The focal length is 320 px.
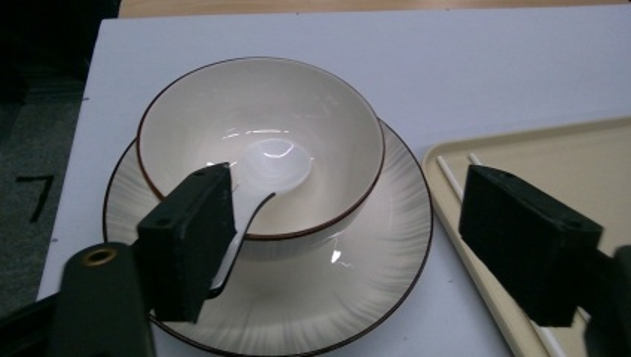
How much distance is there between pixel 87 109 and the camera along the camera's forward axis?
247 millimetres

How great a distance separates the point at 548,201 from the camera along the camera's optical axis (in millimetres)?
76

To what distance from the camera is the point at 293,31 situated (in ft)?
1.11

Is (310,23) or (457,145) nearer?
(457,145)

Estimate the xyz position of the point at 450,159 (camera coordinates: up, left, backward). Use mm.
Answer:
(14, -104, -249)

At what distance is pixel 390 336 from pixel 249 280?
82 millimetres

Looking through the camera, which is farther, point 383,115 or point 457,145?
point 383,115

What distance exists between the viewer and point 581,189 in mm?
247

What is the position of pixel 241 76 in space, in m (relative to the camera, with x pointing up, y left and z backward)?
(0.059, 0.043, -0.186)

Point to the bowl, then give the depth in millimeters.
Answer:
(261, 127), 194 millimeters

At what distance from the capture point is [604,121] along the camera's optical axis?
284 mm

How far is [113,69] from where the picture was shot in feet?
0.91

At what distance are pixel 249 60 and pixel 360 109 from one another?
0.07 metres

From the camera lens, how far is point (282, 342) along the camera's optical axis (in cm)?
14.5

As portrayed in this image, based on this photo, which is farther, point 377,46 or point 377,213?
point 377,46

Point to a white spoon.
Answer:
(273, 168)

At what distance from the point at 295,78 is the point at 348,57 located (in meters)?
0.15

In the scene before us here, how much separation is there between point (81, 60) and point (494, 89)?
1.29 m

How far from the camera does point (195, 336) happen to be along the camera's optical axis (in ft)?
0.46
